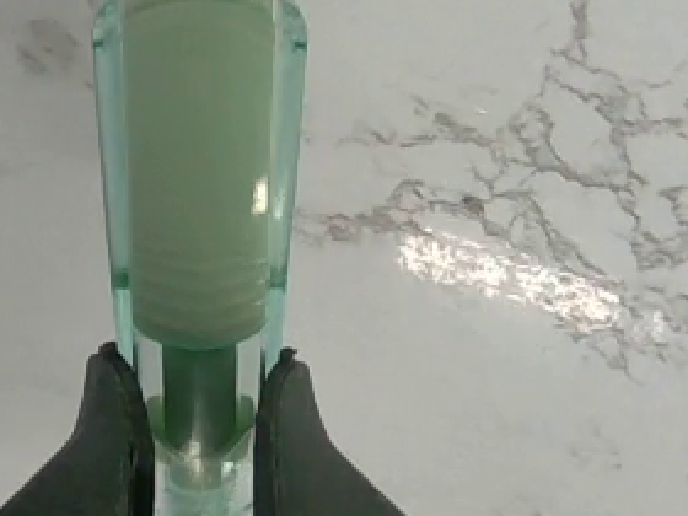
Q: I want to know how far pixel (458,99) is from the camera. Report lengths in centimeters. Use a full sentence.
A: The distance between the lens and pixel (458,99) is 21.1 cm.
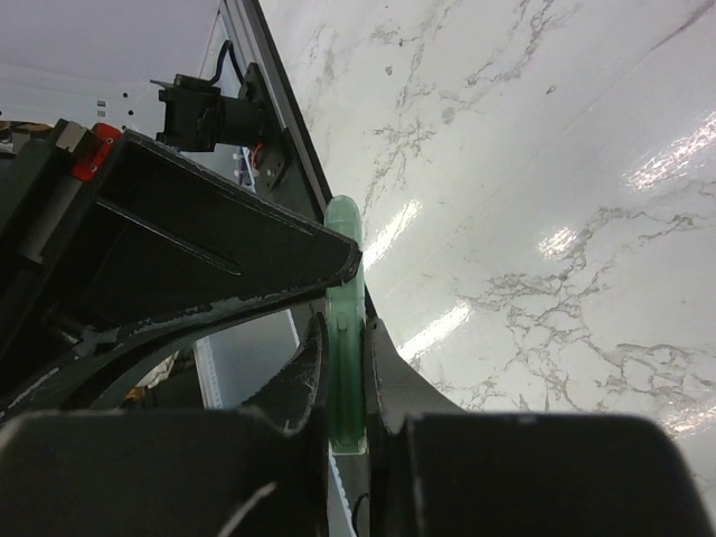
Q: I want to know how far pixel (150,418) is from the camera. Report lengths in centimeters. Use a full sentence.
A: The distance between the lens and pixel (150,418) is 3.3 cm.
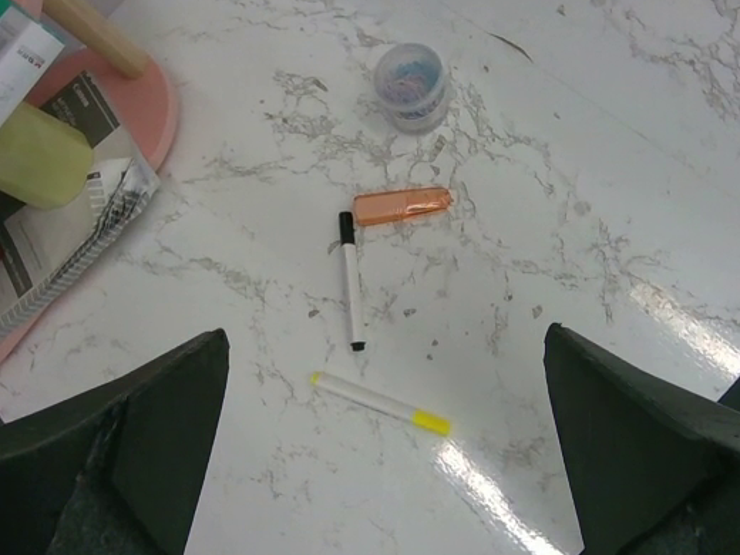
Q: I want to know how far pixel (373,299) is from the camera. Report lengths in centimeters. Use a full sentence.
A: The distance between the lens and pixel (373,299) is 48.1 cm.
